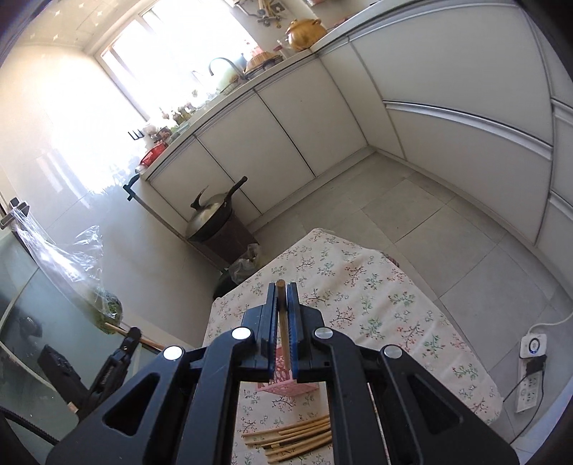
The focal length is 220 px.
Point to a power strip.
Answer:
[528,395]

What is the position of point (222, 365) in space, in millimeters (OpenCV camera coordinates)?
(-19, 41, 59)

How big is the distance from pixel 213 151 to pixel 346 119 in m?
0.780

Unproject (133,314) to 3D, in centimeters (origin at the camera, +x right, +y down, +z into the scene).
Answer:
(-43.6, 22.9, 50.4)

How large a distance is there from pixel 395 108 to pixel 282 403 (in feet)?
3.356

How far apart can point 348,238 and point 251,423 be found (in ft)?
2.630

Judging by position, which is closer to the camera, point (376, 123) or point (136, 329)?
point (136, 329)

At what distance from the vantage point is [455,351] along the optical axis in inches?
9.38

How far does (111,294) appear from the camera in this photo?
36.8 centimetres

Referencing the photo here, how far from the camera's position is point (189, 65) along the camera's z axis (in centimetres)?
122.6

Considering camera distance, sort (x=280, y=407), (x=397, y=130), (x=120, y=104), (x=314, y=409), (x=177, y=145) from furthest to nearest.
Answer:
1. (x=120, y=104)
2. (x=177, y=145)
3. (x=397, y=130)
4. (x=280, y=407)
5. (x=314, y=409)

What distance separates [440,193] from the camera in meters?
0.766

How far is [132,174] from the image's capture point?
100.5 centimetres

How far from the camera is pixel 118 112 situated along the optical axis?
3.558 feet

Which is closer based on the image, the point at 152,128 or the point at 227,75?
the point at 227,75

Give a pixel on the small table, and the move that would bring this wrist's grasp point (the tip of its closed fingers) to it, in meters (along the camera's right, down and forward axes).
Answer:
[376, 297], offset (0.189, 0.088, 0.279)

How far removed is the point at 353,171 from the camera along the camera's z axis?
128.2 cm

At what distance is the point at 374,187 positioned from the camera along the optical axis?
1.066 metres

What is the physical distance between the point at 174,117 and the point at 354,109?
132.5 centimetres
